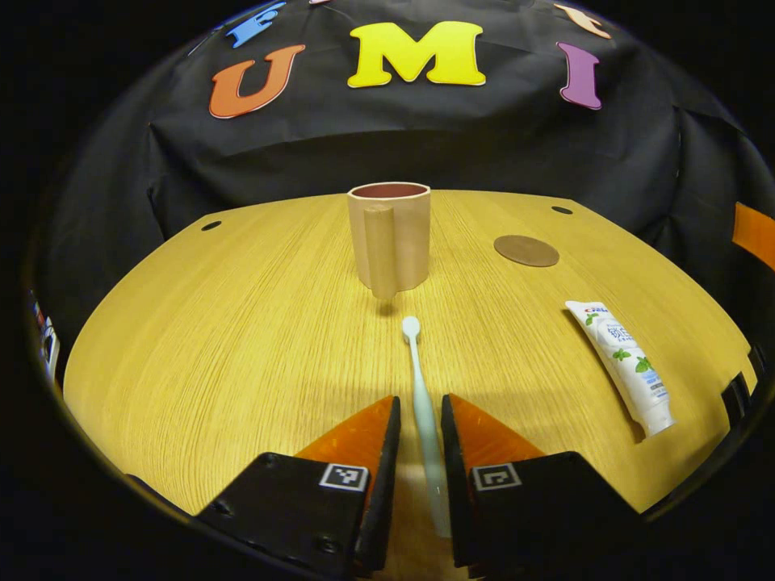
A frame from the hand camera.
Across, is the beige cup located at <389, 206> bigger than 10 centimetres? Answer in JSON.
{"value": false}
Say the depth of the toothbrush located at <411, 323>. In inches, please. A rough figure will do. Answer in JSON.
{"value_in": 8}
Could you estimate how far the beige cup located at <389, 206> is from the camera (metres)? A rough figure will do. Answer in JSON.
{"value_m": 0.17}
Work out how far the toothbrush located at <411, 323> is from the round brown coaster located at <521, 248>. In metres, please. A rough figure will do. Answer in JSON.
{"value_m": 0.22}
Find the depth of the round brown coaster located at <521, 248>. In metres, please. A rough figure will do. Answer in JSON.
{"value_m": 0.33}
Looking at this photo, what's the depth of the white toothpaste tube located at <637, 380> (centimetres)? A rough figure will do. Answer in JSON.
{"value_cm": 13}
